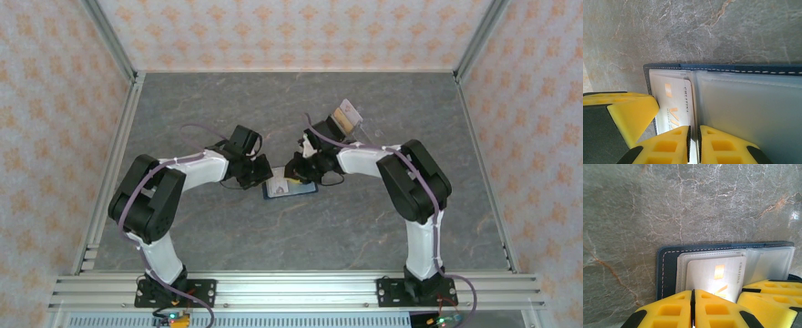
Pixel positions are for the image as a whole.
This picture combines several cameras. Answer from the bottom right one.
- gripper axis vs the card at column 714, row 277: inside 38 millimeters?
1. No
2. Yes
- 2.
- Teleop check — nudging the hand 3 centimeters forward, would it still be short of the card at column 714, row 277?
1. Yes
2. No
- 2.
